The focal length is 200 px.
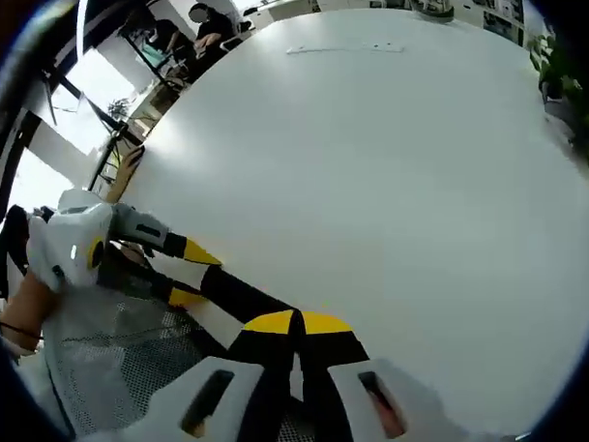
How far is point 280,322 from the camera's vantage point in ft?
0.272

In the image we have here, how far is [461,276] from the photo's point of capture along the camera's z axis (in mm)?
130

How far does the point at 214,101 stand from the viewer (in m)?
0.422

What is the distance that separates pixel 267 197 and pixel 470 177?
0.767ft

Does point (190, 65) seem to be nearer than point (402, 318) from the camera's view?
No

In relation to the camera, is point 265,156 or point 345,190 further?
point 265,156

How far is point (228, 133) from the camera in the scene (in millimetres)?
324

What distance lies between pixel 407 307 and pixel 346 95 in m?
0.287

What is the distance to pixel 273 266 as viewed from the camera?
20.1 centimetres

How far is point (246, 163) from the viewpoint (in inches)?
10.76

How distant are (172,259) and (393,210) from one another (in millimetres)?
294

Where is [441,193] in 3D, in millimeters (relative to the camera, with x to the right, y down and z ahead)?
(144, -27, 162)

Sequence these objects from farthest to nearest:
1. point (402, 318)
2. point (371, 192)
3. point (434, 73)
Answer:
point (434, 73)
point (371, 192)
point (402, 318)

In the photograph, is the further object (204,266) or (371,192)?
(204,266)

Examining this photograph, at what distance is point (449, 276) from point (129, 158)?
30.69 inches

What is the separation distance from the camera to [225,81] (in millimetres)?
456

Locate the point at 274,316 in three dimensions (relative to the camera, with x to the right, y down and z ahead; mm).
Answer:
(-10, 45, 88)

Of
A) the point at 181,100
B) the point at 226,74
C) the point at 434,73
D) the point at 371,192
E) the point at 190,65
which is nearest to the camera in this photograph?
the point at 371,192

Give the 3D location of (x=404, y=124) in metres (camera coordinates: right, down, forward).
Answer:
(0.135, -0.119, 0.205)

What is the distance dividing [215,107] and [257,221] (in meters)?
0.344

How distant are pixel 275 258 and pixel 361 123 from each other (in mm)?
194

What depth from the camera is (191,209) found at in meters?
0.284

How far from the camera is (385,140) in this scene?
0.207 meters
